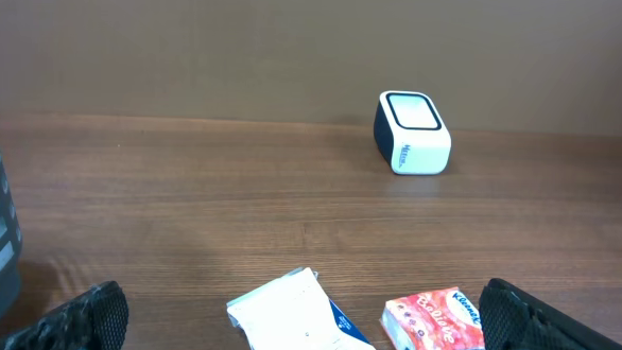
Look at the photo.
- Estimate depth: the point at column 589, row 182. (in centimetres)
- 54.7 centimetres
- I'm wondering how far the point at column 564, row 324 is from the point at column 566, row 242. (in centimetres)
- 42.8 centimetres
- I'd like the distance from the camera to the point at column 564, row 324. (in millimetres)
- 71 millimetres
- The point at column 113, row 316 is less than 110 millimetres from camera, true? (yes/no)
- yes
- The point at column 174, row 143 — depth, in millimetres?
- 516 millimetres
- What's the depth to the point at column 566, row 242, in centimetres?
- 41.2 centimetres
